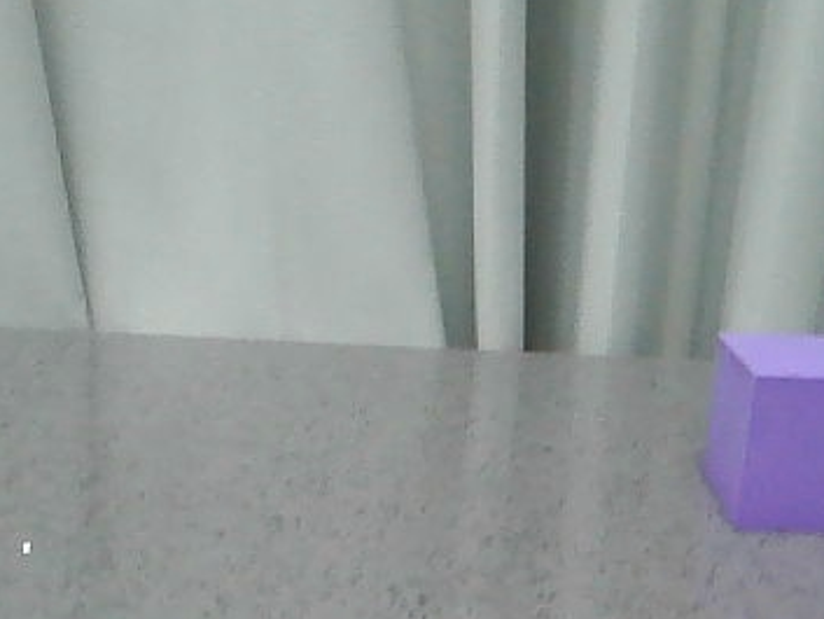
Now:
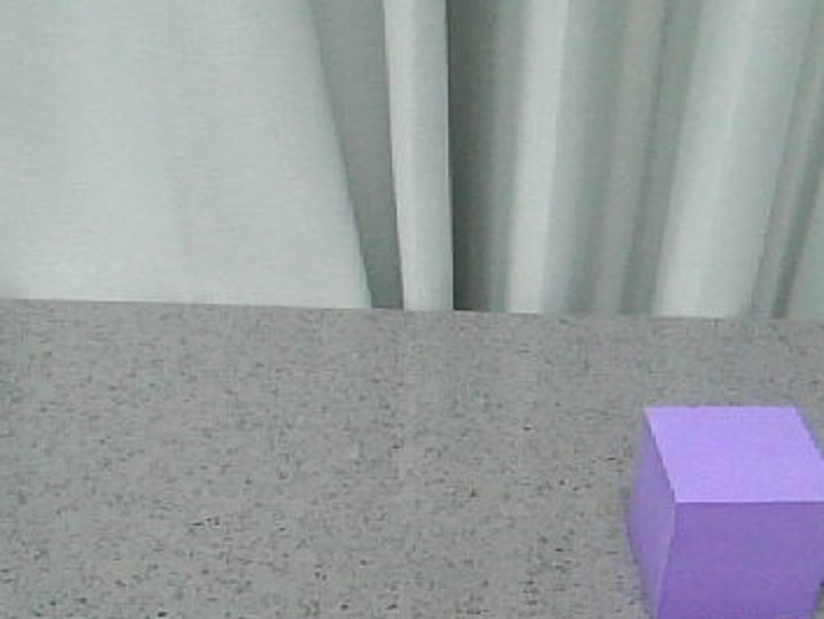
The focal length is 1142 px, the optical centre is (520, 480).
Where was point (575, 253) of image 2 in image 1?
[639, 304]
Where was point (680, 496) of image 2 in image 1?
[759, 371]
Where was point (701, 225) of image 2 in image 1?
[759, 270]
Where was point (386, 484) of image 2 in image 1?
[462, 440]
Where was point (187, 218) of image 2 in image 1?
[282, 254]
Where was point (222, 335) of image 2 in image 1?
[307, 354]
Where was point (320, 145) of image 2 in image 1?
[408, 187]
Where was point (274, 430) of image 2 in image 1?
[354, 407]
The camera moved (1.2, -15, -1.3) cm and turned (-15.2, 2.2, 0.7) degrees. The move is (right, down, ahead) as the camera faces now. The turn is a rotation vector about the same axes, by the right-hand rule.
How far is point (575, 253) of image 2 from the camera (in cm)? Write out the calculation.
Match in image 1: (639, 304)
Lens distortion: small
Corrected for the turn = (639, 304) rotated by (15.2, -2.2, -0.7) degrees = (598, -28)
Parallax in y = -28 - 253 = -281 px
Pixels from centre = -28 - 480 = -508 px
Depth = (focal length * move down - pixels from centre * move ahead) / parallax = (1142 * (-15) - (-508) * (-1.3)) / (-281) = (-17130 - 660.4) / (-281) = -17790.4 / (-281) = 63.3 cm
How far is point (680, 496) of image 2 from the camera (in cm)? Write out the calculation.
Match in image 1: (759, 371)
Lens distortion: small
Corrected for the turn = (759, 371) rotated by (15.2, -2.2, -0.7) degrees = (724, 49)
Parallax in y = 49 - 496 = -447 px
Pixels from centre = 49 - 480 = -431 px
Depth = (focal length * move down - pixels from centre * move ahead) / parallax = (1142 * (-15) - (-431) * (-1.3)) / (-447) = (-17130 - 560.3) / (-447) = -17690.3 / (-447) = 39.6 cm
